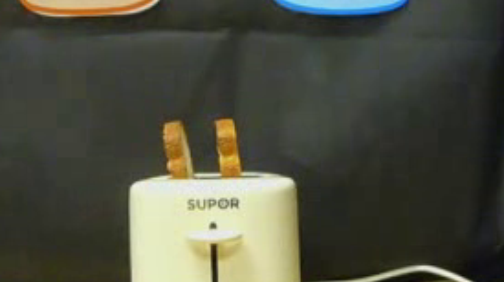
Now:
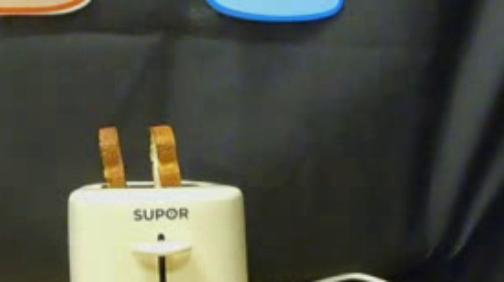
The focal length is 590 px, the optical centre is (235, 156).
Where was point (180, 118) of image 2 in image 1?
[248, 112]
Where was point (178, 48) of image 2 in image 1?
[245, 44]
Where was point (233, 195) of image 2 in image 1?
[286, 185]
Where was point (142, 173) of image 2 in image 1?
[208, 165]
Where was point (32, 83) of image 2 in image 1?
[106, 80]
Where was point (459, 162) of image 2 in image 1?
out of view
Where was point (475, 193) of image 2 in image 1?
out of view
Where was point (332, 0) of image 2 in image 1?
out of view
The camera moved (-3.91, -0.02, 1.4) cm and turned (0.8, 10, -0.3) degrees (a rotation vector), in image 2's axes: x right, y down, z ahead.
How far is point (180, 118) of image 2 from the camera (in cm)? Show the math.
In image 1: (248, 112)
Lens distortion: too large to triangulate
Estimated depth ≈ 67.7 cm
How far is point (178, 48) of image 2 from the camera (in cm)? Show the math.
In image 1: (245, 44)
Lens distortion: too large to triangulate
Estimated depth ≈ 67.3 cm
